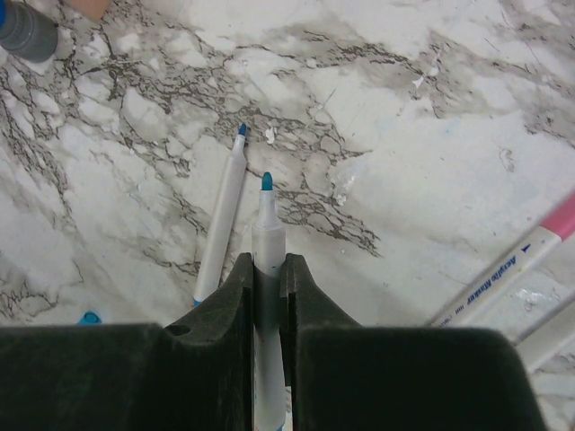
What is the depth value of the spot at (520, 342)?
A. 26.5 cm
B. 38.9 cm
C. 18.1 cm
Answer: C
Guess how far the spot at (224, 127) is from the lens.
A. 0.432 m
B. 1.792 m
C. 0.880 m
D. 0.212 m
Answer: D
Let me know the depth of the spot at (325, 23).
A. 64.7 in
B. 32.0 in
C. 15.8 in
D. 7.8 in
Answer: D
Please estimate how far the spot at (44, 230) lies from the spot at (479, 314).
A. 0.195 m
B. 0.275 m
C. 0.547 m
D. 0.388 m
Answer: B
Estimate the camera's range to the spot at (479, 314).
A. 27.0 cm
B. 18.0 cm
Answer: B
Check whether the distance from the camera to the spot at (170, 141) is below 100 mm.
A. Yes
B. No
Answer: B
